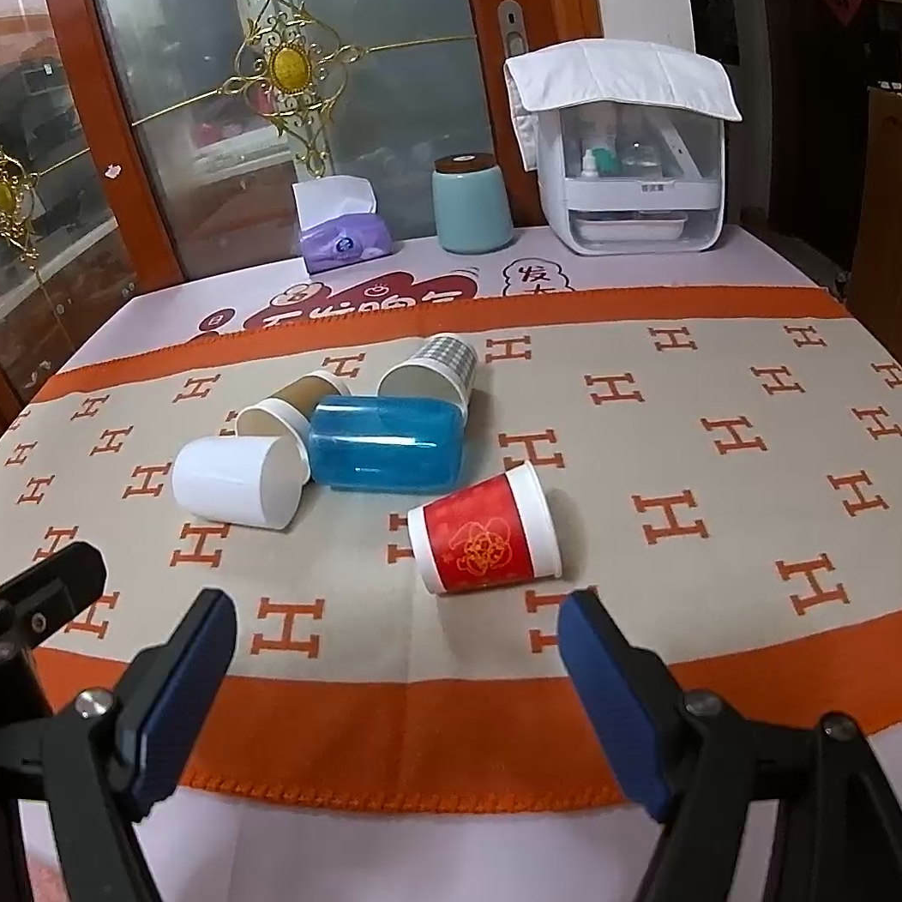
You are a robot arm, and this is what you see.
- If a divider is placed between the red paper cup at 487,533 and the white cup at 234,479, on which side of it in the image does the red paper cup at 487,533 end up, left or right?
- Right.
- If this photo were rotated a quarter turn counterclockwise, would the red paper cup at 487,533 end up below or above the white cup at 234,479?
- Above.
